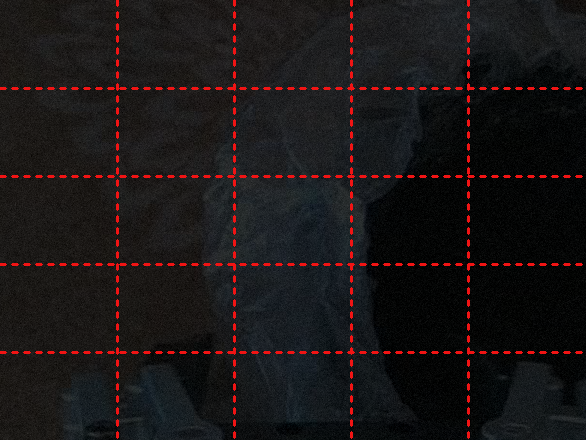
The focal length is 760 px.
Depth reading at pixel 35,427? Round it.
0.40 m.
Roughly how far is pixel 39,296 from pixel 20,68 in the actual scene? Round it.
0.19 m.
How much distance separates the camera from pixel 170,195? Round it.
0.52 m.
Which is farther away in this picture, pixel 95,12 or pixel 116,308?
Pixel 95,12.
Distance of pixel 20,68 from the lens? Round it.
0.54 m.
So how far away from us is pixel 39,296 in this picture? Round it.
0.44 m.
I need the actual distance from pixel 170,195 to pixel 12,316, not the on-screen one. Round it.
0.14 m.
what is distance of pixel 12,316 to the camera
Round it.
0.43 m.
